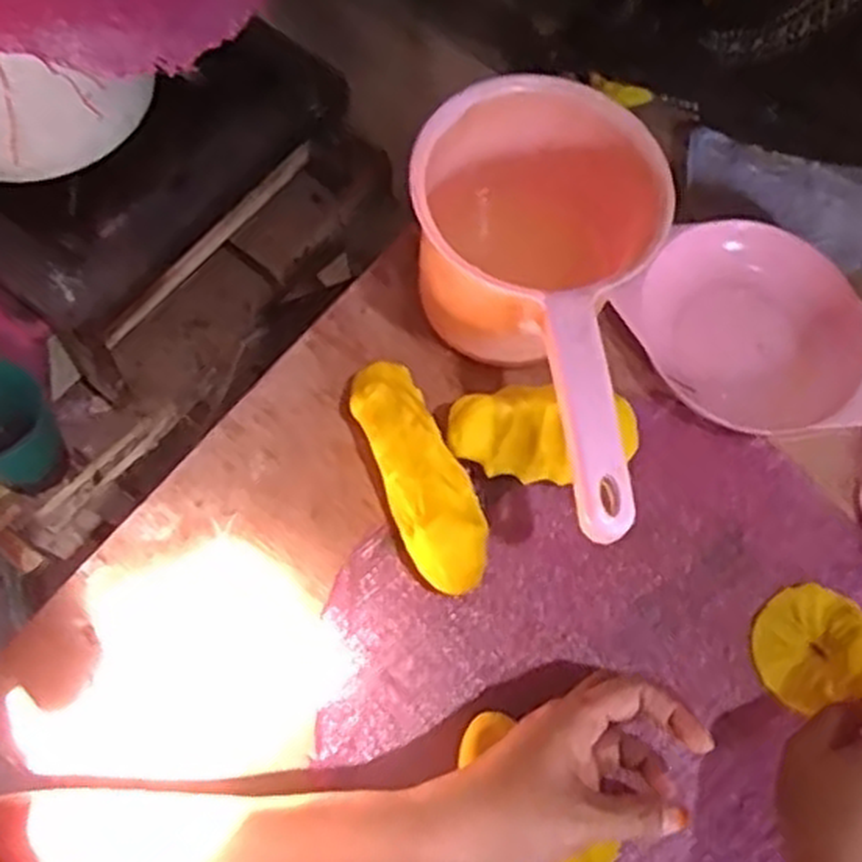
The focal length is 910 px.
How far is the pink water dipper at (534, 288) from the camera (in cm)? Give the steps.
Opposite edges: (594, 89), (594, 541)
Actual size: about 26.0 cm
Size in pixels = 541 - 89 = 452 px
Depth = focal length * actual size / size in pixels = 910 * 26.0 / 452 = 52.3 cm
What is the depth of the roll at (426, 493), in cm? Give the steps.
Opposite edges: (374, 361), (466, 593)
Actual size: about 14.3 cm
Size in pixels = sqrt((466 - 374)^2 + (593 - 361)^2) = 250 px
Depth = focal length * actual size / size in pixels = 910 * 14.3 / 250 = 52.1 cm
